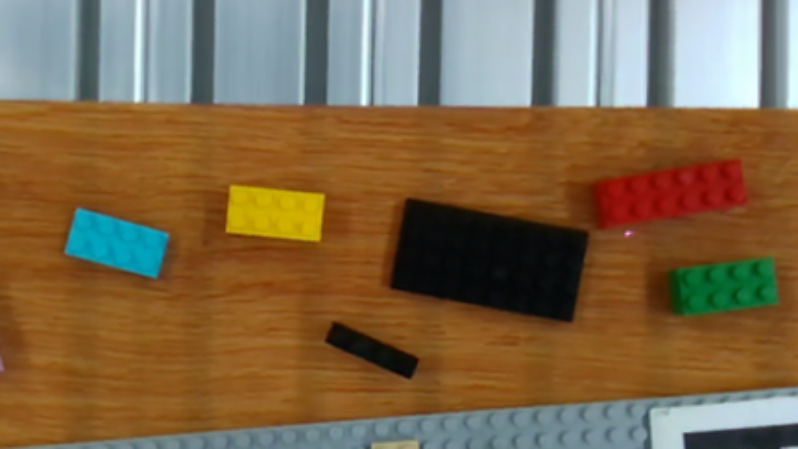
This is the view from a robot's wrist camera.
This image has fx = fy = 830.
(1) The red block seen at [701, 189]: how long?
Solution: Around 4.9 cm.
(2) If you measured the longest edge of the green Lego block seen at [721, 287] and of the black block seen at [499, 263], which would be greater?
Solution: The black block.
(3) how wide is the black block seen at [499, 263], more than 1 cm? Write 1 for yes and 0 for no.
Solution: 1
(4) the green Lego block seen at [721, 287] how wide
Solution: Around 1.6 cm.
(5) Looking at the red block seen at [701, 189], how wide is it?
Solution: Around 1.5 cm.
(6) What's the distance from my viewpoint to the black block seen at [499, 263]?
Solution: Around 28.5 cm.
